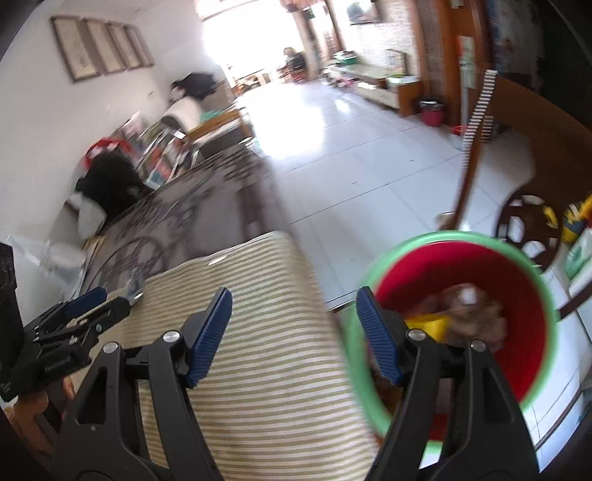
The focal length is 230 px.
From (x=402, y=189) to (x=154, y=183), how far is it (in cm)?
153.6

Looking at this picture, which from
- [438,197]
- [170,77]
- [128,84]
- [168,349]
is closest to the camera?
[168,349]

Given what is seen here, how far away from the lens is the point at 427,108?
162.8 cm

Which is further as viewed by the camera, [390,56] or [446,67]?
[390,56]

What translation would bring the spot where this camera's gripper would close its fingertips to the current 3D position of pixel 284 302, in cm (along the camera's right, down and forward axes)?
(-1.3, 5.4, 15.8)

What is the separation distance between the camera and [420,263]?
24.3 centimetres

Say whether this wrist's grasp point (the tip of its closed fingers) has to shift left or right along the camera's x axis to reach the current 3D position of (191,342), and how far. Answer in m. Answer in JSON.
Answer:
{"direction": "left", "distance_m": 0.040}

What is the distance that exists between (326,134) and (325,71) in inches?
79.84

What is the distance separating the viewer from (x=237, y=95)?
314.6 centimetres

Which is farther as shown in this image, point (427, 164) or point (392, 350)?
point (427, 164)

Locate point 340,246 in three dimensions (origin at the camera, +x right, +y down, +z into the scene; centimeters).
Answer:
(25.5, 8.0, 121.6)

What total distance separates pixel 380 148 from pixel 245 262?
1746mm

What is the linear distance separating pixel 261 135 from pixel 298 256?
2.585 meters

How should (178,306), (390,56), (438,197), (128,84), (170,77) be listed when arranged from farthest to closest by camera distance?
(170,77)
(390,56)
(128,84)
(438,197)
(178,306)

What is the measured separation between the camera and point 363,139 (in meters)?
1.876

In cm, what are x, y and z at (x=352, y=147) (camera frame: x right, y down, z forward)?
(50.9, -73.8, 184.0)

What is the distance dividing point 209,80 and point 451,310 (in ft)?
12.198

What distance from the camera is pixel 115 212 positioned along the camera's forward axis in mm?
772

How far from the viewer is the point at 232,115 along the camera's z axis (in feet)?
6.043

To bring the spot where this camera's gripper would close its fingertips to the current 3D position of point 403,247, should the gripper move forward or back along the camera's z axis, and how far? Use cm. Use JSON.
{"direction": "forward", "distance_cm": 9.9}

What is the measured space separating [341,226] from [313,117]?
72.50 inches

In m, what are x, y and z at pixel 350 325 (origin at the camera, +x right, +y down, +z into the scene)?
(0.051, 0.082, 0.186)

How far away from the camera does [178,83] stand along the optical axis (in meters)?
2.512

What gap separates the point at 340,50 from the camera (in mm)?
2853

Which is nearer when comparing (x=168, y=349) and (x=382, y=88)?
(x=168, y=349)

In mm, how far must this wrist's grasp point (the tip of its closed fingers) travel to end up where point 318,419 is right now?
167

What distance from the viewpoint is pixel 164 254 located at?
44.4 cm
